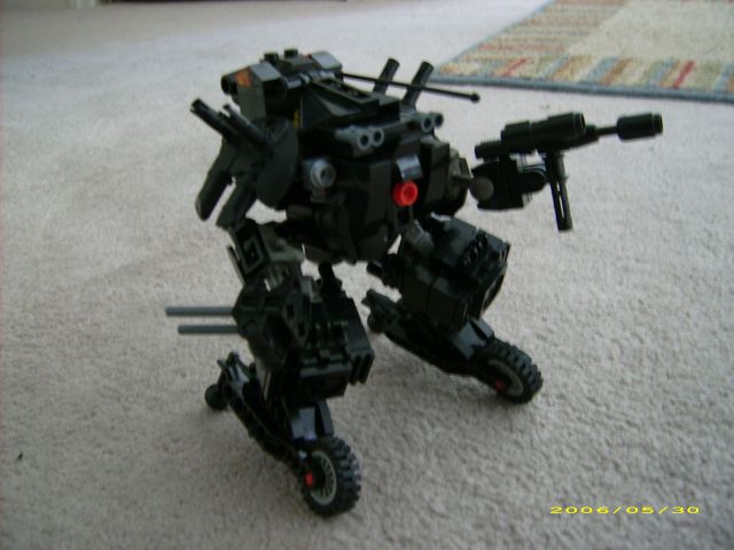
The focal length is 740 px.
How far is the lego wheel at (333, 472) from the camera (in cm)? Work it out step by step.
Endpoints: (330, 436), (330, 517)
True size ≈ 3.3 cm
Apparent size = 517 - 436 = 81 px
Distance = focal length · true size / apparent size = 740 · 3.3 / 81 = 30.1 cm
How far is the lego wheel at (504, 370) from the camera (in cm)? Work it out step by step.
Endpoints: (481, 348), (536, 394)
True size ≈ 3.3 cm
Apparent size = √((536 - 481)² + (394 - 348)²) = 72 px
Distance = focal length · true size / apparent size = 740 · 3.3 / 72 = 33.9 cm
